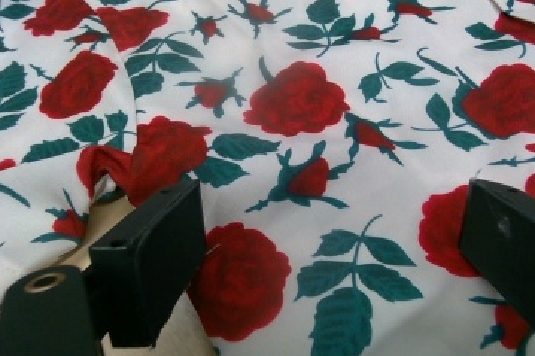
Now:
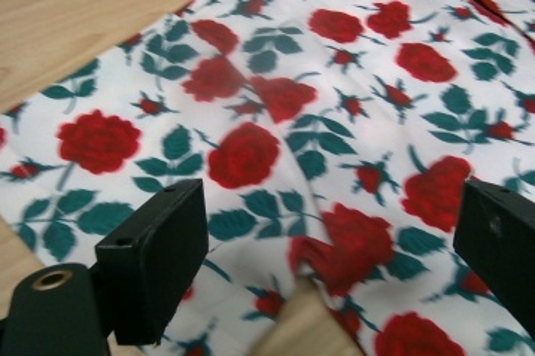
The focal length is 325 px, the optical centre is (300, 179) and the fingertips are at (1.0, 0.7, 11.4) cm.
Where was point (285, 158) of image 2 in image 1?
[118, 82]
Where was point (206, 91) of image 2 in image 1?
[48, 26]
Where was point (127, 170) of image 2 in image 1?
out of view
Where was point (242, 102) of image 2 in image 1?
[83, 32]
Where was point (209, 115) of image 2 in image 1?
[48, 49]
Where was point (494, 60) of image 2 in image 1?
out of view
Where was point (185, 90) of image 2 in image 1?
[27, 27]
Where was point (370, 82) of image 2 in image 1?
[229, 2]
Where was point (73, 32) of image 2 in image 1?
out of view
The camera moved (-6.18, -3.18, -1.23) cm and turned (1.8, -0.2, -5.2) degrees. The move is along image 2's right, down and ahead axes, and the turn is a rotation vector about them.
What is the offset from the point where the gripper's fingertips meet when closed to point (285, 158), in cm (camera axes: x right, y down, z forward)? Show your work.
Match in image 1: (118, 82)
Lens distortion: small
Without the rotation = (118, 82) rotated by (-1.8, 0.2, 5.2) degrees = (130, 77)
Shift in x = 130 − 285 = -155 px
Pixels from centre = 130 − 300 = -170 px
Depth = (focal length × move right − pixels from centre × move ahead) ÷ shift = (325 × (-6.18) − (-170) × (-1.23)) ÷ (-155) = (-2008.5 − 209.1) ÷ (-155) = -2217.6 ÷ (-155) = 14.3 cm
Right of the camera = (x − centre x) × depth ÷ focal length = (285 − 300) × 14.3 ÷ 325 = -0.7 cm
Down from the camera = (y − centre y) × depth ÷ focal length = (158 − 179) × 14.3 ÷ 325 = -0.9 cm
From the fingertips = (right, down, depth) − fingertips = (-0.7, -0.9, 14.3) − (1.0, 0.7, 11.4) = (-1.7, -1.6, 2.9) cm
Would closing now pinch that exact spot? no
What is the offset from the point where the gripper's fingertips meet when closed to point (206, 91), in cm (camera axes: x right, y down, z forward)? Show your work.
Match in image 1: (48, 26)
Lens distortion: small
Without the rotation = (48, 26) rotated by (-1.8, 0.2, 5.2) degrees = (68, 17)
Shift in x = 68 − 206 = -138 px
Pixels from centre = 68 − 300 = -232 px
Depth = (focal length × move right − pixels from centre × move ahead) ÷ shift = (325 × (-6.18) − (-232) × (-1.23)) ÷ (-138) = (-2008.5 − 285.36) ÷ (-138) = -2293.86 ÷ (-138) = 16.6 cm
Right of the camera = (x − centre x) × depth ÷ focal length = (206 − 300) × 16.6 ÷ 325 = -4.8 cm
Down from the camera = (y − centre y) × depth ÷ focal length = (91 − 179) × 16.6 ÷ 325 = -4.5 cm
From the fingertips = (right, down, depth) − fingertips = (-4.8, -4.5, 16.6) − (1.0, 0.7, 11.4) = (-5.8, -5.2, 5.2) cm
Would closing now pinch that exact spot? no
